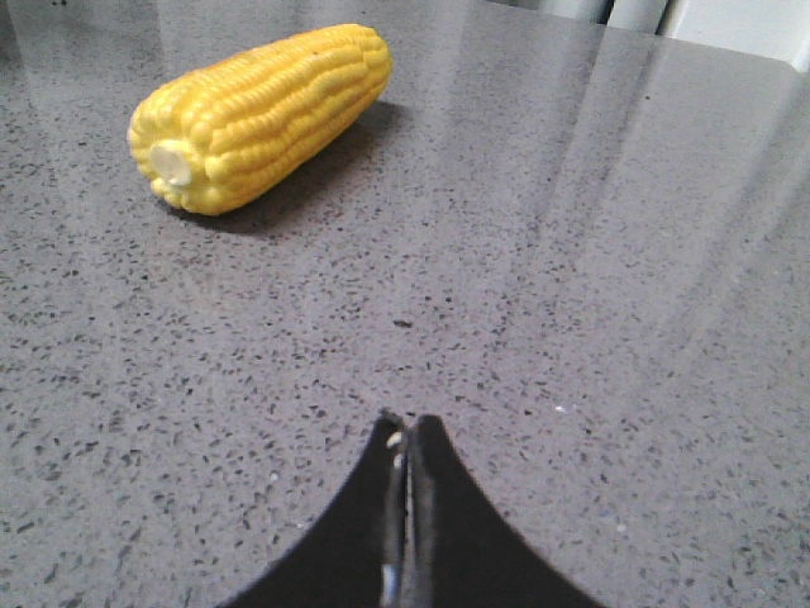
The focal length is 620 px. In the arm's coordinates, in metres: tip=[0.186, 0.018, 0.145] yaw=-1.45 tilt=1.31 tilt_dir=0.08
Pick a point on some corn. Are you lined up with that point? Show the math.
Corn: at (225, 129)
Going straight down, the gripper lands at: (391, 570)
Error right in the image ≈ -0.061 m
Error up in the image ≈ 0.128 m
Image right, in the arm's axes = (cos(yaw), sin(yaw)) = (cos(-1.45), sin(-1.45)) = (0.121, -0.993)
Image up, in the arm's axes = (-sin(yaw), cos(yaw)) = (0.993, 0.121)
Move = error right * image right + error up * image up = -0.061 * (0.121, -0.993) + 0.128 * (0.993, 0.121) = (0.120, 0.076) m
Target = tip + move = (0.186, 0.018) + (0.120, 0.076) = (0.306, 0.094) m
Length of the move = sqrt(0.120^2 + 0.076^2) = 0.142 m
Lined up (within 0.02 m)? 0.142 >= 0.02, so no
